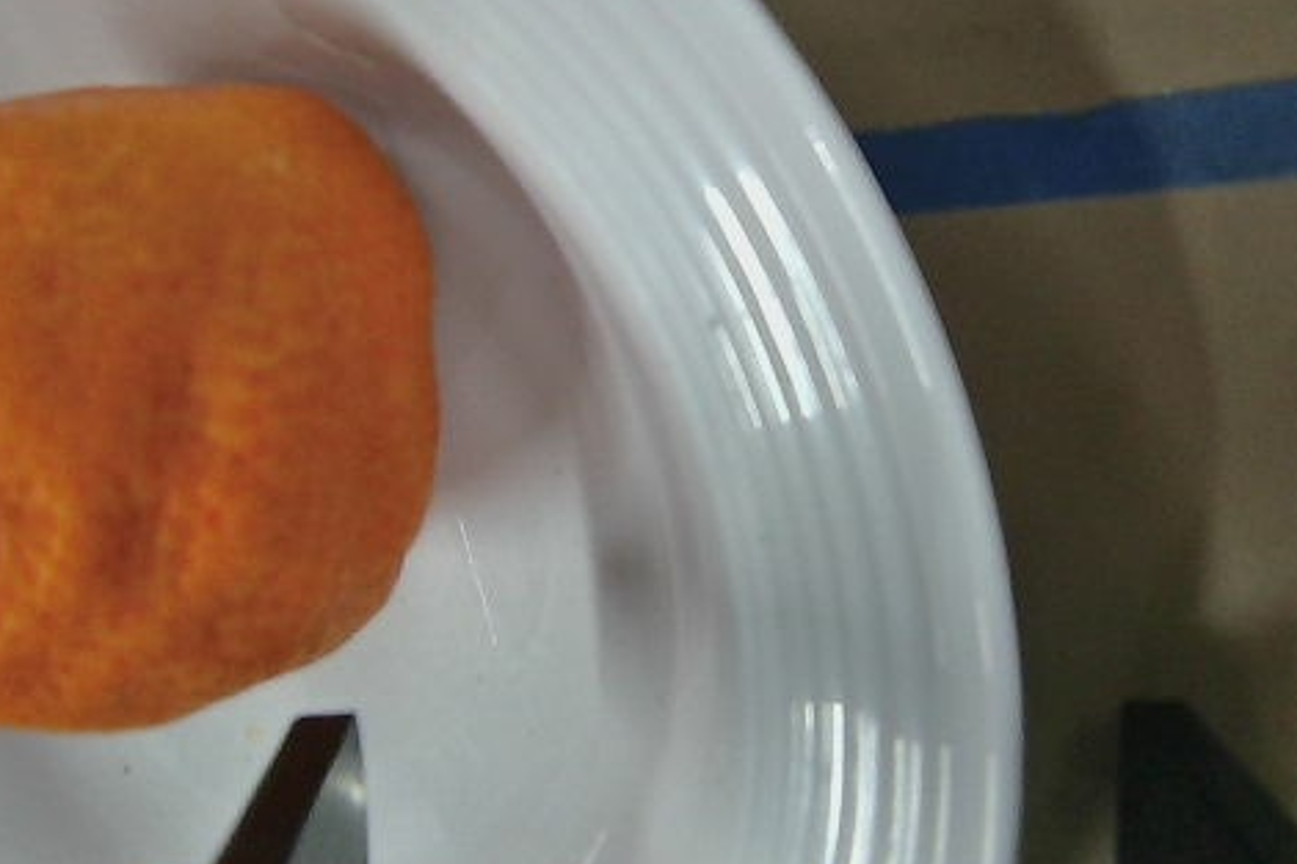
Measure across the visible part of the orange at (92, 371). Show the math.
Real size ≈ 6.4 cm
Endpoints: (86, 92), (100, 727)
Size in the image = √((100 − 86)² + (727 − 92)²) = 635 px
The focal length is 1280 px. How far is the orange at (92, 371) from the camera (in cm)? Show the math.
Distance = focal length × real size ÷ size in the image = 1280 × 6.4 ÷ 635 = 12.9 cm
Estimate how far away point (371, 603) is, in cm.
14.5
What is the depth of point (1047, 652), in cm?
14.9
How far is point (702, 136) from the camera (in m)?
0.125
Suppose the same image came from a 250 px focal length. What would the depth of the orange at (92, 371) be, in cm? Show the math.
Distance = focal length × real size ÷ size in the image = 250 × 6.4 ÷ 635 = 2.5 cm
